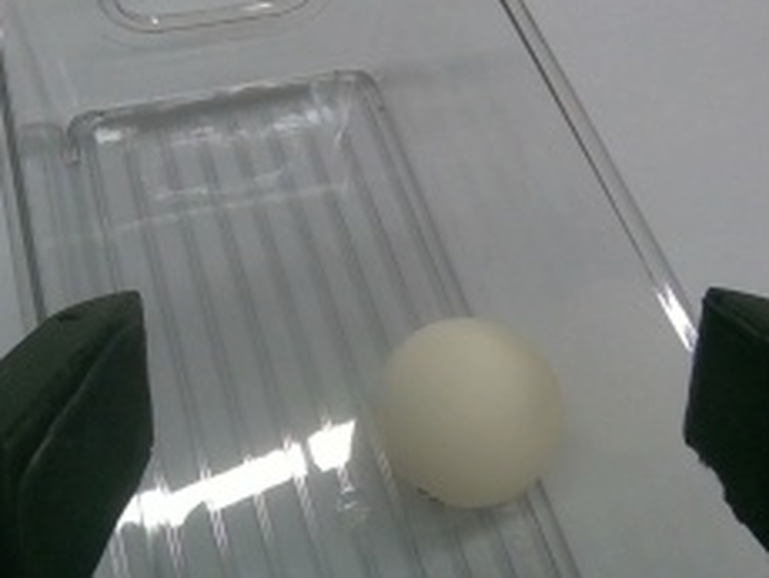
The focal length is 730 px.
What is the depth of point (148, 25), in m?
0.185
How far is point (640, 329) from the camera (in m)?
0.199
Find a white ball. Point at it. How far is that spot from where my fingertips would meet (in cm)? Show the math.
Where the fingertips would meet: pixel (409, 335), depth ≈ 11.4 cm
White ball: pixel (466, 409), depth ≈ 14.4 cm
Forward = object depth − fingertip depth = 14.4 − 11.4 = 3.0 cm
Right of the fingertips ≈ 1.4 cm
Down from the fingertips ≈ 1.7 cm
Straight-line distance = √(forward² + right² + down²) = √(3.0² + 1.4² + 1.7²) = 3.7 cm
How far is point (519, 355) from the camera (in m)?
0.147
